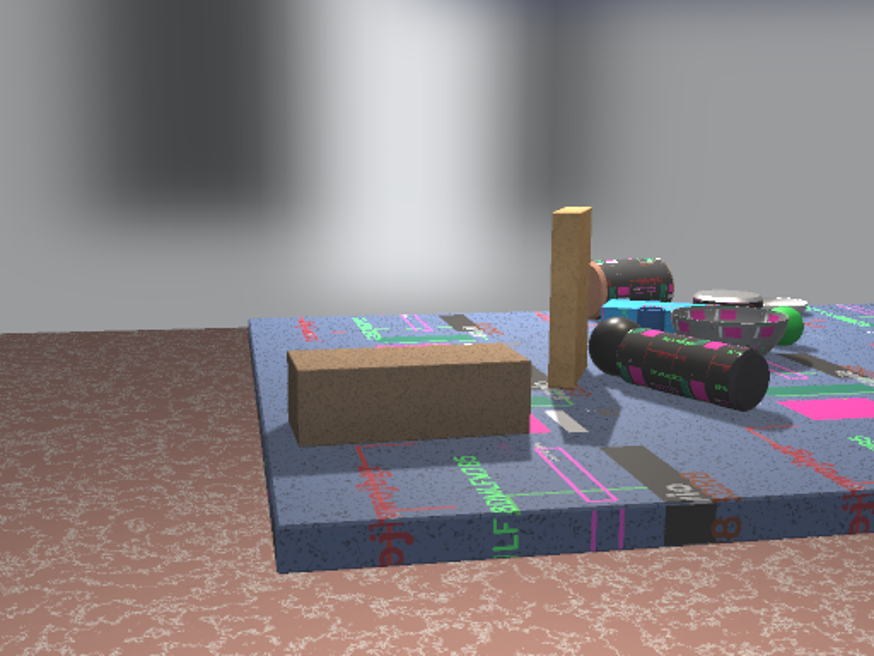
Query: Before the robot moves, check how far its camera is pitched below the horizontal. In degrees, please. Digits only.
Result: 10
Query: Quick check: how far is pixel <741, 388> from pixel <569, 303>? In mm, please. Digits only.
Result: 171
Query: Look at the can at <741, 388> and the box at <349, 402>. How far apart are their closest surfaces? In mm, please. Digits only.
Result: 139
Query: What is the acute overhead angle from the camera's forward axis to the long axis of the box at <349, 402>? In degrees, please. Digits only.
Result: 76
